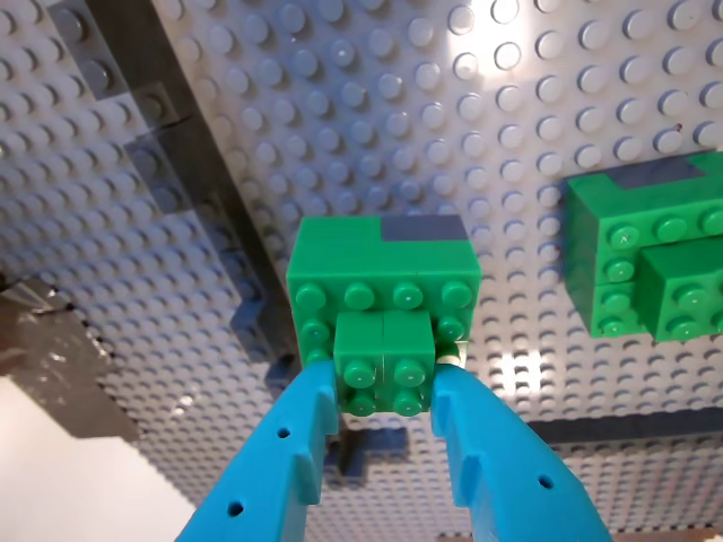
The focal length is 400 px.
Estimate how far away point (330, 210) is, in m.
0.099
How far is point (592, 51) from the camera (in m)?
0.074
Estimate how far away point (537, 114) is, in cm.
8.1
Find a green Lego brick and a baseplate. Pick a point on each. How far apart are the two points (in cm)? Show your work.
Green Lego brick: pixel (679, 293), depth ≈ 6.8 cm
Baseplate: pixel (345, 106), depth ≈ 8.4 cm
Offset in the image plane ≈ 7.0 cm
Depth offset = 8.4 - 6.8 = 1.6 cm
Total distance = √(offset in the image plane² + depth offset²) = √(7.0² + 1.6²) = 7.2 cm
